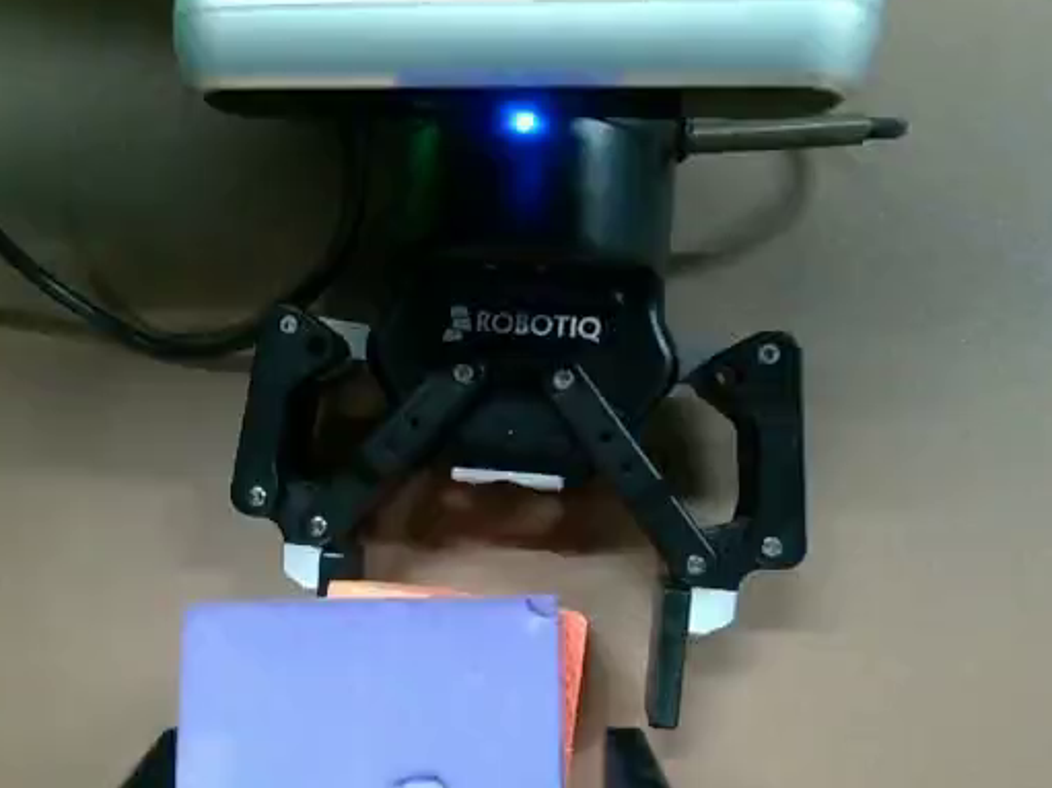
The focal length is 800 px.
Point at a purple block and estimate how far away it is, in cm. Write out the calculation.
Location: (371, 772)
Edge pixels: (178, 777), (563, 777)
Size in the image = 563 - 178 = 385 px
True size ≈ 6.1 cm
Distance from the camera = focal length * true size / size in the image = 800 * 6.1 / 385 = 12.7 cm
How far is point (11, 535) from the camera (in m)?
0.27
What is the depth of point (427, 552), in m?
0.25
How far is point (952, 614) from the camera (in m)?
0.23
